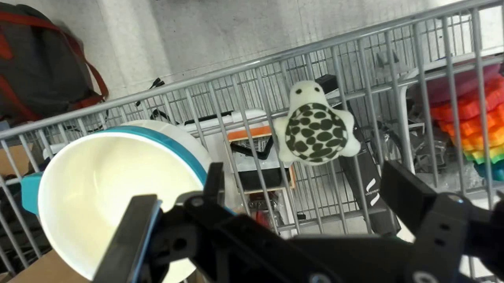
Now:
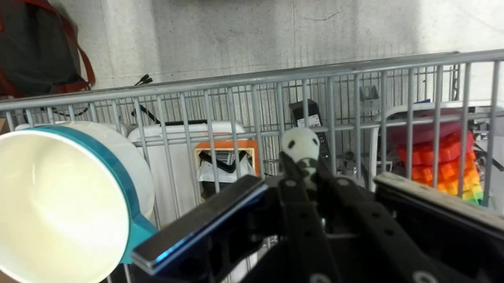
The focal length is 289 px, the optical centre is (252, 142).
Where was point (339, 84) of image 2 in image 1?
[355, 54]
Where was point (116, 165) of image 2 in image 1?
[185, 153]
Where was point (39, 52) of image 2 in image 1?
[51, 72]
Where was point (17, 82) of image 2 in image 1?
[35, 106]
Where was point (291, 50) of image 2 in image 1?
[298, 29]
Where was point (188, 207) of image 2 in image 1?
[224, 201]
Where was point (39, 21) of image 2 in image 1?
[46, 42]
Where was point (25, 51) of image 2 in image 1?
[37, 74]
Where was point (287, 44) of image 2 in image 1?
[293, 23]
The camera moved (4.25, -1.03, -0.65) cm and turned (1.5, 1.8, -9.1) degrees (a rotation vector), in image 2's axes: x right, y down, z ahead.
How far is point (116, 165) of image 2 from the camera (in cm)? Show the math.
Same point in image 1: (185, 153)
Lens distortion: small
With the camera's turn undone = (185, 153) rotated by (-1.5, -1.8, 9.1) degrees = (174, 149)
Disparity in x = 174 - 116 = 58 px
Pixels from centre = 174 - 252 = -78 px
Depth = (focal length * move right - pixels from centre * move ahead) / disparity = (289 * 4.25 - (-78) * (-0.65)) / 58 = (1228.25 - 50.7) / 58 = 1177.55 / 58 = 20.3 cm
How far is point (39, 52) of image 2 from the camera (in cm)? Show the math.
Same point in image 1: (51, 72)
Lens distortion: small
With the camera's turn undone = (51, 72) rotated by (-1.5, -1.8, 9.1) degrees = (52, 46)
Disparity in x = 52 - 39 = 13 px
Pixels from centre = 52 - 252 = -200 px
Depth = (focal length * move right - pixels from centre * move ahead) / disparity = (289 * 4.25 - (-200) * (-0.65)) / 13 = (1228.25 - 130) / 13 = 1098.25 / 13 = 84.5 cm
